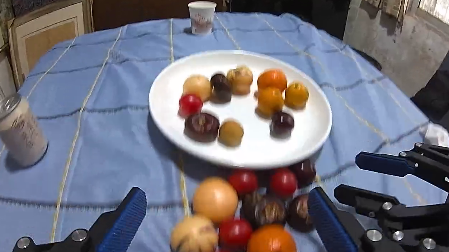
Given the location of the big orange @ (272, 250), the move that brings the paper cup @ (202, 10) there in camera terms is 9.4 cm right, 39.3 cm down and 34.2 cm back.
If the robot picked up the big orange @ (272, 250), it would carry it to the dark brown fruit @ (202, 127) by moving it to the left in the frame.
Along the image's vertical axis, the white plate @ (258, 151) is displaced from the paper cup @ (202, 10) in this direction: down.
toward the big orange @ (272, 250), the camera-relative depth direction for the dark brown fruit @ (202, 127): closer
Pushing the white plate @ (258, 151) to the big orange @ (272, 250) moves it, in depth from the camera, closer
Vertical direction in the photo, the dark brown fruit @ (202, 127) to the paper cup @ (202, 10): up.
